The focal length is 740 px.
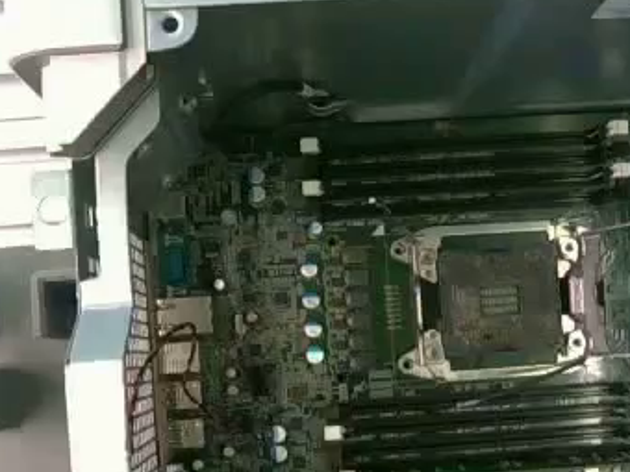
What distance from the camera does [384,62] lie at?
0.30m

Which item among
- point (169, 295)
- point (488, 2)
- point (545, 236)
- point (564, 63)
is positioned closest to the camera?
point (488, 2)

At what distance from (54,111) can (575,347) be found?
0.26 metres

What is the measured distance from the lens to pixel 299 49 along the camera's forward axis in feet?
0.90

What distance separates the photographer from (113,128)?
230mm

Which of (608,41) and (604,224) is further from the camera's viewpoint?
(604,224)

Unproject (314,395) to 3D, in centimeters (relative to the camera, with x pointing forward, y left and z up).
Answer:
(35.1, 0.0, -7.7)

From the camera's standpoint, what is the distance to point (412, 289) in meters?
0.36

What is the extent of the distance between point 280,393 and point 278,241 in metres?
0.07

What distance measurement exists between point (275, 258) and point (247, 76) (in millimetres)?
95

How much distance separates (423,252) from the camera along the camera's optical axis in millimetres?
359

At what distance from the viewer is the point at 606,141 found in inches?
14.19

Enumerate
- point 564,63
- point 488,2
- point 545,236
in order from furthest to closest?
point 545,236, point 564,63, point 488,2

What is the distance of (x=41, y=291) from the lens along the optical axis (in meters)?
0.33

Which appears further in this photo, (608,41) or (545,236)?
(545,236)

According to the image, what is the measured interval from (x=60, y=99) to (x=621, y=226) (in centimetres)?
26.6

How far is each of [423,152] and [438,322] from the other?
0.276ft

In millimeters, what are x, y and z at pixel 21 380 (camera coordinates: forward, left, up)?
(358, 146, -72)

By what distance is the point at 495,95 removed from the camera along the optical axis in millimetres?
349

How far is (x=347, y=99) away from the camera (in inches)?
13.60

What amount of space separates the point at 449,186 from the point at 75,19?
8.04 inches

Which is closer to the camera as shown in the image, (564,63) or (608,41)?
(608,41)

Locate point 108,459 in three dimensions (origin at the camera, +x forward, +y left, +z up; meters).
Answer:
(0.198, 0.057, -0.062)
